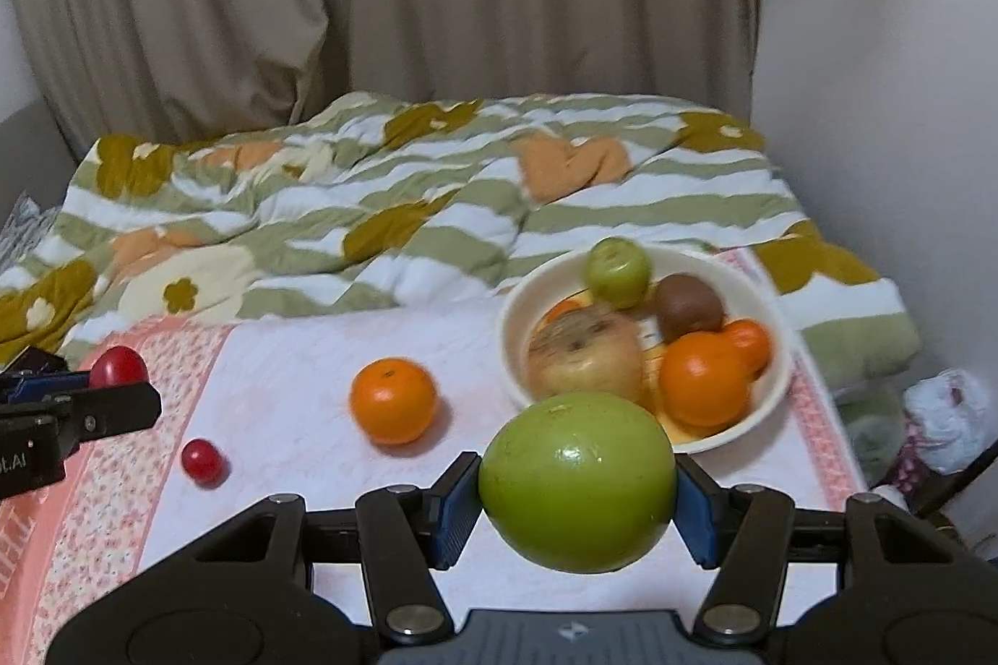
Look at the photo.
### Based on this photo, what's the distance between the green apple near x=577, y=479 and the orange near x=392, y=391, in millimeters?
227 millimeters

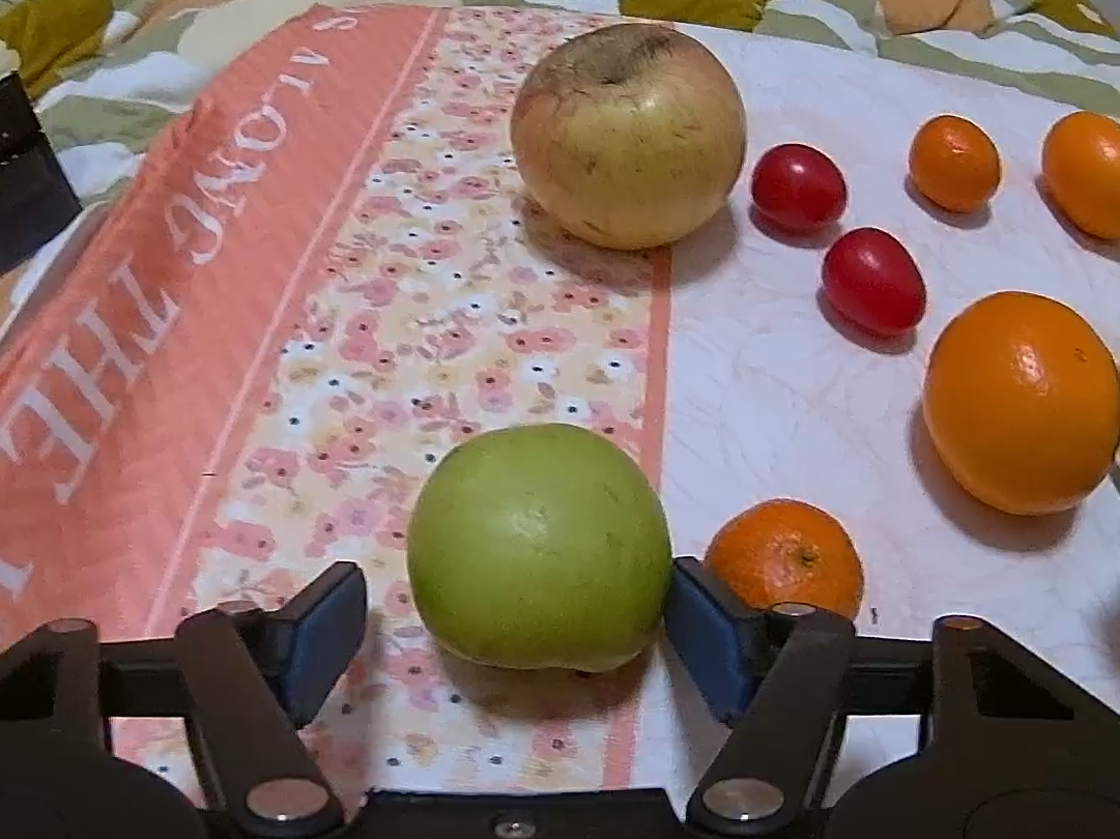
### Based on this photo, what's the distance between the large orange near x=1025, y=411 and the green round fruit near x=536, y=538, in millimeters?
119 millimeters

